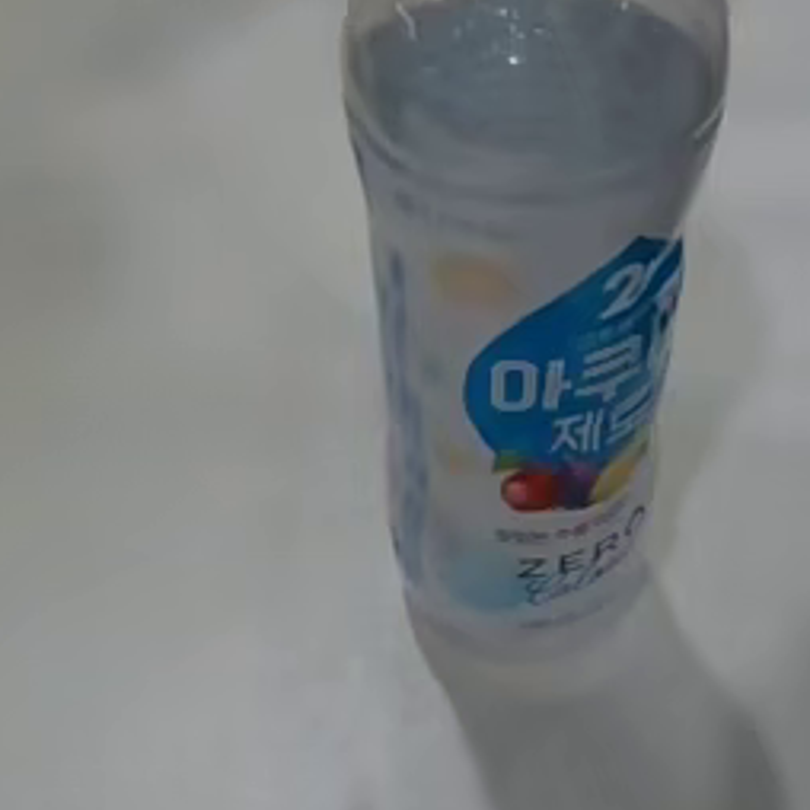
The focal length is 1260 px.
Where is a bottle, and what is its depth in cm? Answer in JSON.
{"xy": [534, 90], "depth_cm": 18.6}
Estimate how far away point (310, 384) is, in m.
0.38
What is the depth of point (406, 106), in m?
0.19
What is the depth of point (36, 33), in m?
0.50
